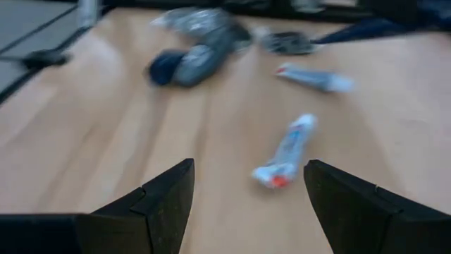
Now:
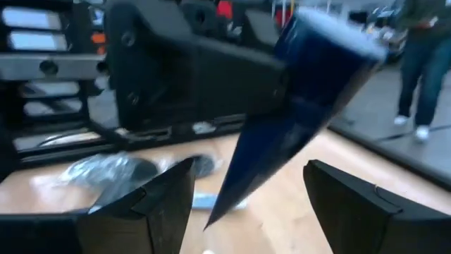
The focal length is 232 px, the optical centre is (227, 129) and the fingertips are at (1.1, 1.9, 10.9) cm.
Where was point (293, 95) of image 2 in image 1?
out of view
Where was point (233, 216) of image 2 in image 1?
[331, 97]
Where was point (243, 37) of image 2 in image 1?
out of view
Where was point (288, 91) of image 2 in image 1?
out of view
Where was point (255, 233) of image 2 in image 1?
[355, 120]
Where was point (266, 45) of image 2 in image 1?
out of view
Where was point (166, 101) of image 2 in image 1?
out of view
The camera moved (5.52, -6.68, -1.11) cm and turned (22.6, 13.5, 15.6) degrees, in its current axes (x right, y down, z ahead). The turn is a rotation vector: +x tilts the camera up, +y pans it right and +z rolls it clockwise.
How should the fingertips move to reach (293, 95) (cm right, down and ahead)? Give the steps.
Match in image 1: out of view, so can't triangulate
Depth by eye ~ 9.1 cm
Right of the camera = (x - centre x) * depth / focal length = (293 - 227) * 9.1 / 232 = 2.6 cm
Down from the camera = (y - centre y) * depth / focal length = (95 - 129) * 9.1 / 232 = -1.3 cm
Offset = (right, down, depth) - fingertips = (2.6, -1.3, 9.1) - (1.1, 1.9, 10.9) = (1.5, -3.2, -1.8) cm
Between the fingers? no
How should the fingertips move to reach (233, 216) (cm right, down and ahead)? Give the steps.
Match in image 1: (331, 97)
Lens distortion: small
Without the rotation = (331, 97) rotated by (-22.6, -13.5, -15.6) degrees = (272, 170)
Disparity in y = 170 - 216 = -46 px
Pixels from centre = 170 - 129 = 41 px
Depth = (focal length * move down - pixels from centre * move ahead) / disparity = (232 * (-6.68) - 41 * (-1.11)) / (-46) = (-1549.76 - (-45.51)) / (-46) = -1504.25 / (-46) = 32.7 cm
Right of the camera = (x - centre x) * depth / focal length = (233 - 227) * 32.7 / 232 = 0.8 cm
Down from the camera = (y - centre y) * depth / focal length = (216 - 129) * 32.7 / 232 = 12.3 cm
Offset = (right, down, depth) - fingertips = (0.8, 12.3, 32.7) - (1.1, 1.9, 10.9) = (-0.3, 10.4, 21.8) cm
Between the fingers? no
